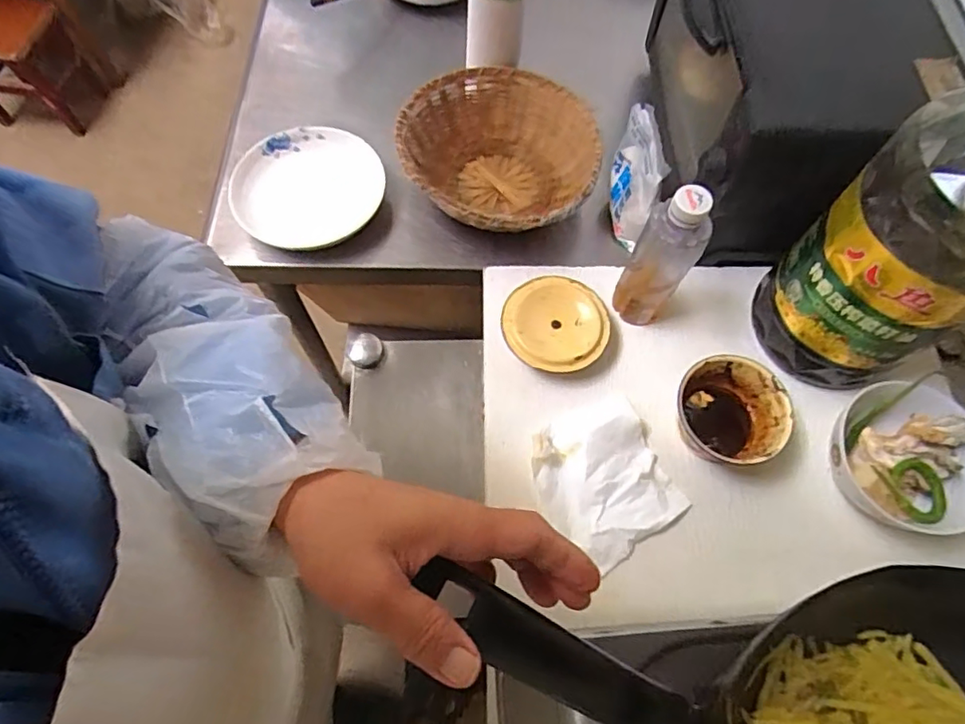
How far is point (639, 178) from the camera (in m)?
0.638
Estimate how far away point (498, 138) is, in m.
0.661
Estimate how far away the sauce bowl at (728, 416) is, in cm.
57.2
